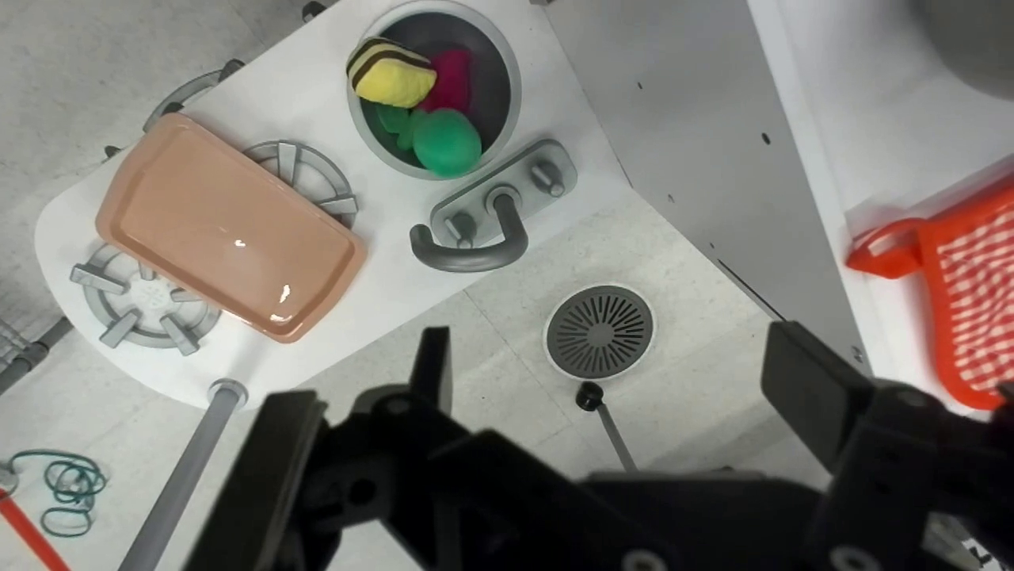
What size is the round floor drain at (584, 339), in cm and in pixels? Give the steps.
True size ~ 22.7 cm
Edge pixels: (549, 357), (649, 307)
Apparent size = sqrt((649 - 549)**2 + (357 - 307)**2) = 112 px
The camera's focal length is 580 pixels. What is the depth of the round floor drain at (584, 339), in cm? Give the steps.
Distance from the camera = focal length * true size / apparent size = 580 * 22.7 / 112 = 117.6 cm
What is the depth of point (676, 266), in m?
1.17
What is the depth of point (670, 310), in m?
1.21
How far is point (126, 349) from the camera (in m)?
0.64
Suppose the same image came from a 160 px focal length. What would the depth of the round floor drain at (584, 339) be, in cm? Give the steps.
Distance from the camera = focal length * true size / apparent size = 160 * 22.7 / 112 = 32.4 cm
